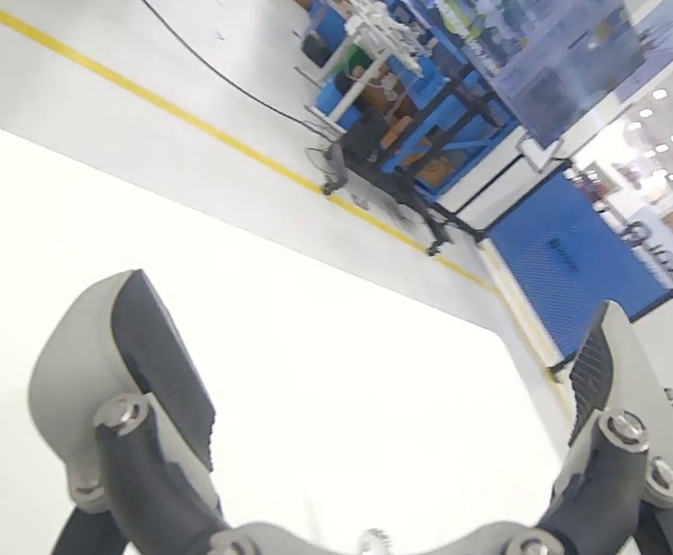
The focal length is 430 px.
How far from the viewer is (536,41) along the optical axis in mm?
2254

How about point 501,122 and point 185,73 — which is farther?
point 501,122

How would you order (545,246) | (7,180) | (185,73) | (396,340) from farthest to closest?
(545,246) > (185,73) > (396,340) > (7,180)

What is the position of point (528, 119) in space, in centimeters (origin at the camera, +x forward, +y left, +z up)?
(262.4, -123.8, 103.3)

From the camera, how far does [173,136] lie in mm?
1891

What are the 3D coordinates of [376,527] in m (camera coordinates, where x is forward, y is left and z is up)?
(0.397, -0.037, -0.241)

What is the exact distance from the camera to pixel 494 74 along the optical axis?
234.1 centimetres

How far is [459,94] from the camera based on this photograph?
8.427 feet

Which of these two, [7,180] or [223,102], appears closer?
[7,180]

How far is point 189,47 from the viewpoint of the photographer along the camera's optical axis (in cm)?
252.2

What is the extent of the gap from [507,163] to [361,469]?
134.85 inches

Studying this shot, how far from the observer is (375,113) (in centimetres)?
254.2

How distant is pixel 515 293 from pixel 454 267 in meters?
0.649

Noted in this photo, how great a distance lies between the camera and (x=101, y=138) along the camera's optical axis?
1589 millimetres

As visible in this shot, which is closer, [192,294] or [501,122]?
[192,294]

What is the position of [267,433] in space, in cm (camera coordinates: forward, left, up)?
(38.9, 6.2, -14.1)

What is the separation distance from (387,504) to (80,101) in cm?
179.2

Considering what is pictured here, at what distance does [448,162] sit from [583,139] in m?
1.076

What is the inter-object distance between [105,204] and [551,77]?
2.783 m

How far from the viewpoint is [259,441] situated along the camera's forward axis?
0.379 meters

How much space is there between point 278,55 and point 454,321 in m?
3.411

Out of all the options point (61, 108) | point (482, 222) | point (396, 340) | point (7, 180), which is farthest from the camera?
point (482, 222)

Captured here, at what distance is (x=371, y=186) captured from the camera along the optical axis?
3.102m
